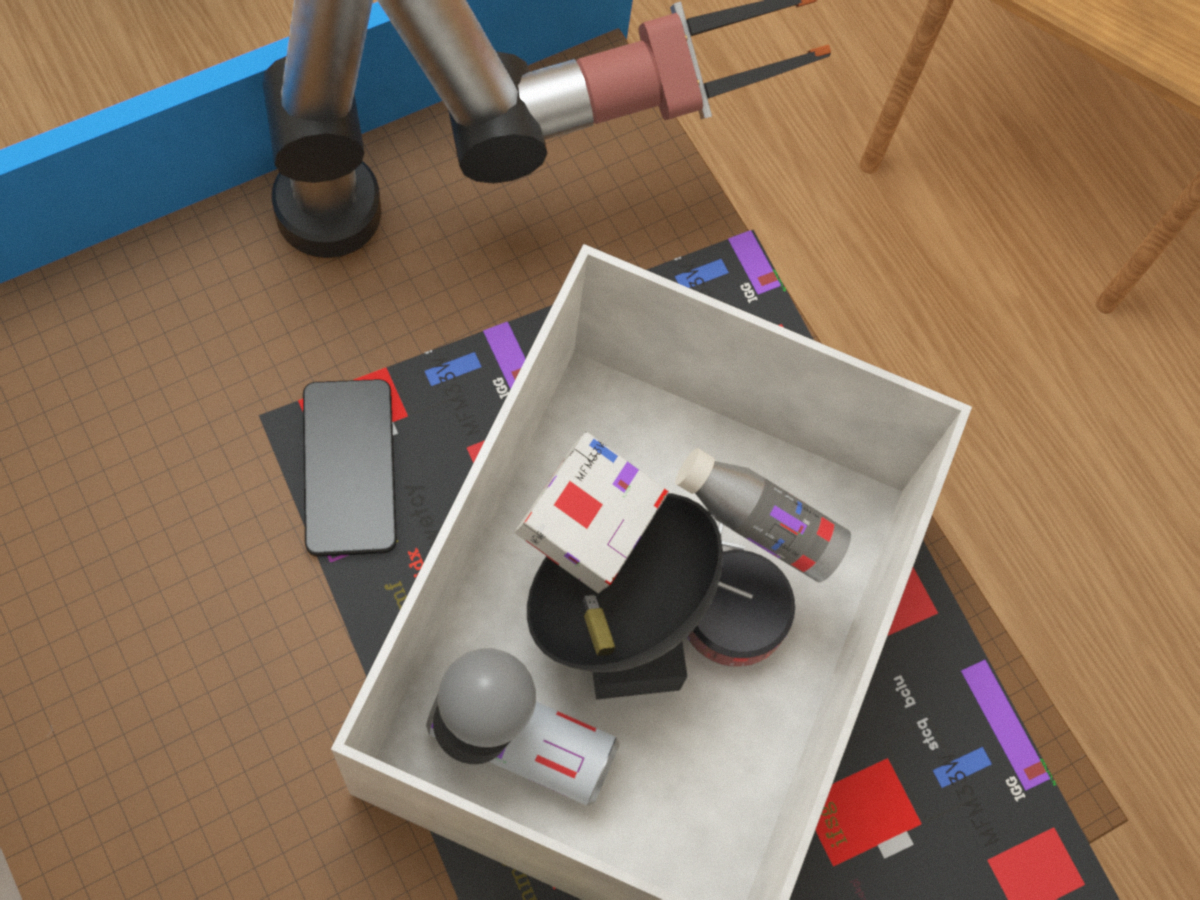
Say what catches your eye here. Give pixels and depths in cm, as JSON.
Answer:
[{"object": "bottle", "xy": [766, 515], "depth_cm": 111.1}, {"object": "box", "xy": [592, 512], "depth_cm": 112.1}]

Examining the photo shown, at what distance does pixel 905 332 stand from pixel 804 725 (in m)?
1.058

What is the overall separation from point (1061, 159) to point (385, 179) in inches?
49.97

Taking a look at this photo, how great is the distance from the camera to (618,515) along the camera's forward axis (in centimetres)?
112.6

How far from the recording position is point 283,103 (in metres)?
1.171

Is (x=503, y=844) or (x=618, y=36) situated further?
(x=618, y=36)

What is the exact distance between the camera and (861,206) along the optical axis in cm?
223.0

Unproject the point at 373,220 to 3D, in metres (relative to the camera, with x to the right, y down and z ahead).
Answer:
(-0.186, -0.189, 1.310)

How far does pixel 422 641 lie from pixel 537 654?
3.89 inches

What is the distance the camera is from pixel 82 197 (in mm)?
1247

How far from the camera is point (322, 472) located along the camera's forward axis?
48.95 inches

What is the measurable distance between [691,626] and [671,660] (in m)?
0.096

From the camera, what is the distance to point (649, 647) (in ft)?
3.682

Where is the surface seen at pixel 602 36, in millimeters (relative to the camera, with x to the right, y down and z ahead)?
(2, -370, 1424)

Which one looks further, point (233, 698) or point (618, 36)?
point (618, 36)

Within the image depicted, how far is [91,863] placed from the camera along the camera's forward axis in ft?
3.715

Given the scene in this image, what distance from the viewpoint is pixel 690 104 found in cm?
120.0

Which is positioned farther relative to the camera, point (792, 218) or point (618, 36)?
point (792, 218)
